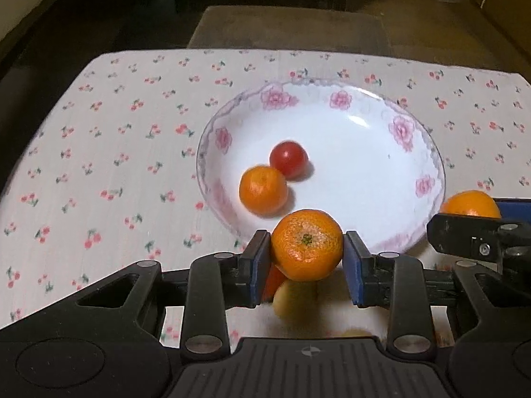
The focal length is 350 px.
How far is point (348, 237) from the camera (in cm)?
14.2
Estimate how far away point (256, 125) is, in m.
0.299
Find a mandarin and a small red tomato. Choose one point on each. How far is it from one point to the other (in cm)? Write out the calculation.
Mandarin: pixel (307, 245), depth ≈ 14.3 cm
Small red tomato: pixel (289, 160), depth ≈ 26.1 cm
Difference in the image plane ≈ 3.7 cm
Depth difference = 26.1 − 14.3 = 11.8 cm
Straight-line distance = √(difference in the image plane² + depth difference²) = √(3.7² + 11.8²) = 12.4 cm
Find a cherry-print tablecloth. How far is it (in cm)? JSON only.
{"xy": [75, 170], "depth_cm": 25.8}
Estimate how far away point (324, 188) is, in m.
0.273
